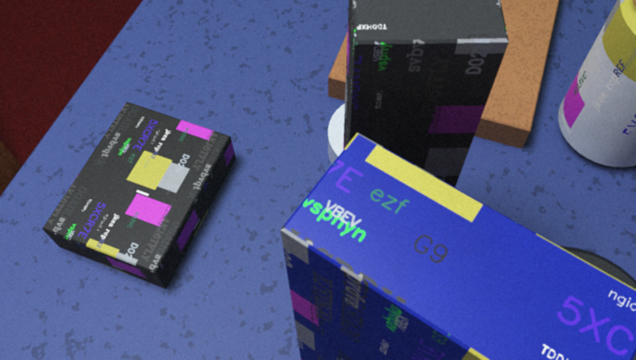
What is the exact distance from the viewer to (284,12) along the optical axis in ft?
1.447

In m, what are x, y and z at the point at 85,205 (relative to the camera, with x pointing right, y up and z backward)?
(-0.126, -0.014, -0.340)

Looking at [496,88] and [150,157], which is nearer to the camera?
[150,157]

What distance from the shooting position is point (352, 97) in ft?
0.665

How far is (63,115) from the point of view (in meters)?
0.401

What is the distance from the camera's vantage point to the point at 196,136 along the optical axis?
0.360 m

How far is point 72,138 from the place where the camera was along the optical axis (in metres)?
0.392

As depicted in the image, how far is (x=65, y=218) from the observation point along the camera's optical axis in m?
0.336

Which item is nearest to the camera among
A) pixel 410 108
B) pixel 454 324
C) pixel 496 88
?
pixel 454 324

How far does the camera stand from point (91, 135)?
15.48 inches

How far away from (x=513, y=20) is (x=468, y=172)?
109 millimetres

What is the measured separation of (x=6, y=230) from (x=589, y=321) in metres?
0.321

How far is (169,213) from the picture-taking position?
337 mm

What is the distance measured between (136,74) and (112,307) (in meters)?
0.159

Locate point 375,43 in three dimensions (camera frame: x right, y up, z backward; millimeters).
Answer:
(16, 39, -180)

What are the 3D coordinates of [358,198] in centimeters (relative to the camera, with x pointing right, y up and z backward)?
(1.1, -0.5, -17.4)

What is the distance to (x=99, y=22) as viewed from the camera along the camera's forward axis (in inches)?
56.87

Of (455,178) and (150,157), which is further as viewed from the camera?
(150,157)

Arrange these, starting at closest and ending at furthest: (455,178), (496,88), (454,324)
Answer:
(454,324), (455,178), (496,88)

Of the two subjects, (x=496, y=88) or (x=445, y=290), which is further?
(x=496, y=88)

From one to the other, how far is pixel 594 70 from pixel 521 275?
213 mm

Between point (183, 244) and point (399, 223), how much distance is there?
201 mm

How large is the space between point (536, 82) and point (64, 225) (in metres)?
0.284
